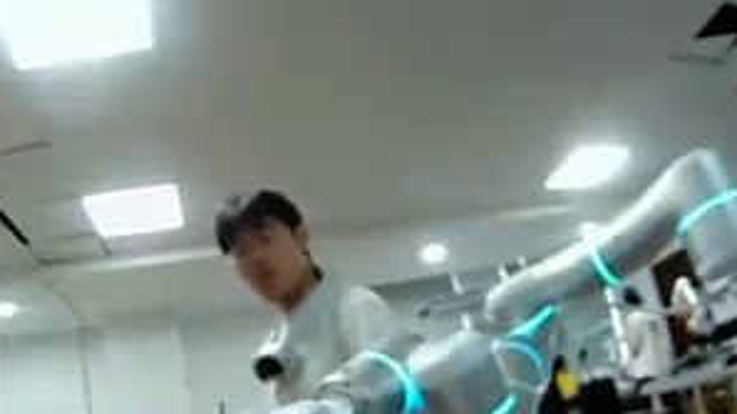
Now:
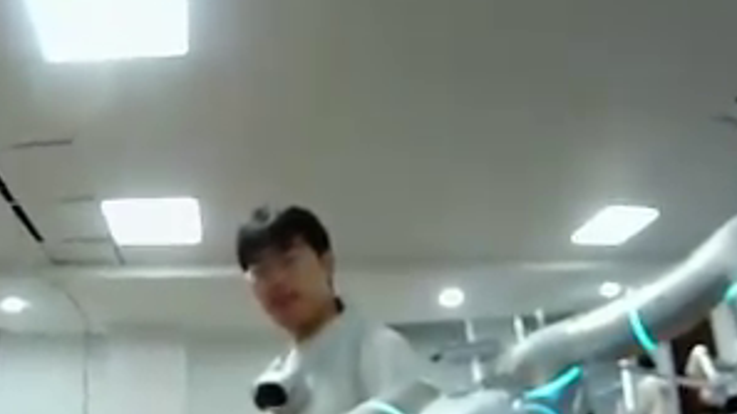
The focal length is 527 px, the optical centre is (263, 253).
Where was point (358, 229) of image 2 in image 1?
[332, 198]
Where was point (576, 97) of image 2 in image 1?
[535, 49]
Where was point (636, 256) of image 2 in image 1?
[613, 195]
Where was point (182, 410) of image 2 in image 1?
[184, 391]
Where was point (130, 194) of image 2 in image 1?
[110, 187]
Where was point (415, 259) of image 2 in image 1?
[394, 219]
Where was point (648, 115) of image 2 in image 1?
[608, 59]
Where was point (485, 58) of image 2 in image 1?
[441, 20]
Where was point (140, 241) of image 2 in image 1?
[124, 232]
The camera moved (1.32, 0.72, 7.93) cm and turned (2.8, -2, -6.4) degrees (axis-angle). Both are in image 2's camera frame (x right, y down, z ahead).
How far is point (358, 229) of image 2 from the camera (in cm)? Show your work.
In image 1: (332, 198)
Lens distortion: small
Without the rotation = (332, 198) rotated by (-2.8, 2, 6.4) degrees = (355, 233)
Disparity in y = 233 − 229 = 4 px, too small to triangulate
Depth ≈ 362.5 cm
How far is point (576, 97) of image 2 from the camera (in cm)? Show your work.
In image 1: (535, 49)
Lens distortion: too large to triangulate
Depth ≈ 233.2 cm
